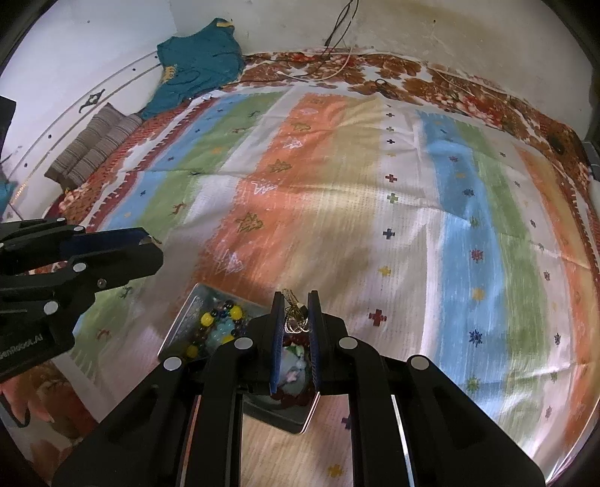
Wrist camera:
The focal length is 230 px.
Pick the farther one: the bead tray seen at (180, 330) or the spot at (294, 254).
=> It would be the spot at (294, 254).
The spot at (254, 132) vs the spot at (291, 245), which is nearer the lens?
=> That's the spot at (291, 245).
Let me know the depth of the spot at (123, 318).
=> Approximately 9.3 inches.
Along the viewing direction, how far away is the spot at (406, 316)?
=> The depth is 8.8 inches.
